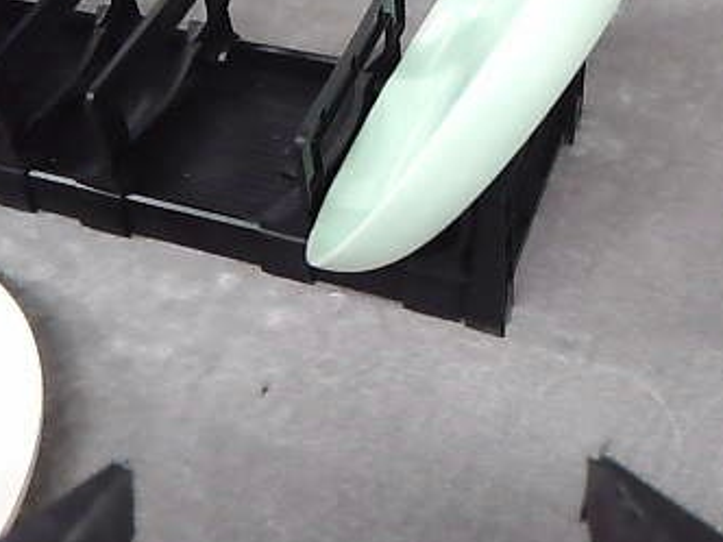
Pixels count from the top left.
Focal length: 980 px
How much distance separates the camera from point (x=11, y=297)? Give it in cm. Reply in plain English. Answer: In this image, the depth of point (x=11, y=297) is roughly 38.3 centimeters.
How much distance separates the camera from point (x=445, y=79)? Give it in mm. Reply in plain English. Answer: Point (x=445, y=79) has a depth from the camera of 418 millimeters.
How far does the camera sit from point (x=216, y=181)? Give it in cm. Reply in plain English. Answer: From the viewpoint of this photo, point (x=216, y=181) is 43.6 centimeters away.
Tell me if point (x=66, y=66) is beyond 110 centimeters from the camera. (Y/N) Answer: N
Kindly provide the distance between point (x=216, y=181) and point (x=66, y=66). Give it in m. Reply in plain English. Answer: distance from point (x=216, y=181) to point (x=66, y=66) is roughly 0.102 meters
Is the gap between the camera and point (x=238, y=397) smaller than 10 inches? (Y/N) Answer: N
